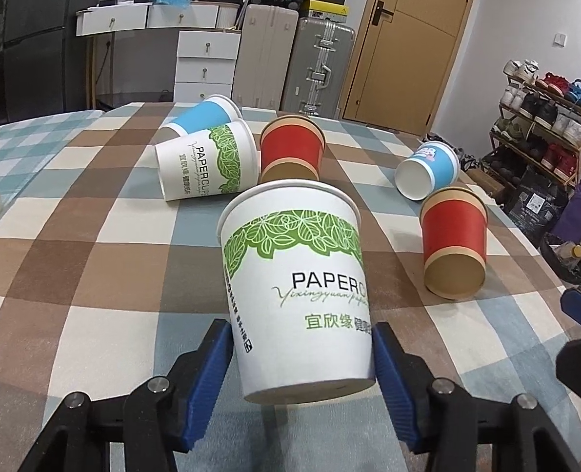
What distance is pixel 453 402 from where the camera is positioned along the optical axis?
6.5 cm

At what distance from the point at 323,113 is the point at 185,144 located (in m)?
1.722

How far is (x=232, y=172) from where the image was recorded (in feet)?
0.885

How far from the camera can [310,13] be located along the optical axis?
1.508 m

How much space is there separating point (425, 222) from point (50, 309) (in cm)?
33.2

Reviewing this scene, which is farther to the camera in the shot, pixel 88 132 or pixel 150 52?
pixel 150 52

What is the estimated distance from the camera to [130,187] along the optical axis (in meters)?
0.290

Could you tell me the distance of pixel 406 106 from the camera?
2.602 metres

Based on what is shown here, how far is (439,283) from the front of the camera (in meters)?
0.239

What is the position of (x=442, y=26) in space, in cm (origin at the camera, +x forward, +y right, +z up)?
(211.6, 144.3, 207.6)

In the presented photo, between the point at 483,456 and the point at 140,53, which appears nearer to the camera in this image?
the point at 483,456

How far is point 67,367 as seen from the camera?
13.5cm

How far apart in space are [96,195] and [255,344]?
27.0 cm

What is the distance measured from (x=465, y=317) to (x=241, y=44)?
177.6 centimetres

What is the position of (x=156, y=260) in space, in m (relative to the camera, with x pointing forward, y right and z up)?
(0.221, -0.106, -0.018)

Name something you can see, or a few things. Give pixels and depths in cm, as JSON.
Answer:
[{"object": "checked tablecloth", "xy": [65, 333], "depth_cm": 15.2}, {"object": "white paper cup", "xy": [296, 293], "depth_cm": 10.9}]

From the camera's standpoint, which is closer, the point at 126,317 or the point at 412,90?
the point at 126,317

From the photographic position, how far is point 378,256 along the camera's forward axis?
273 millimetres
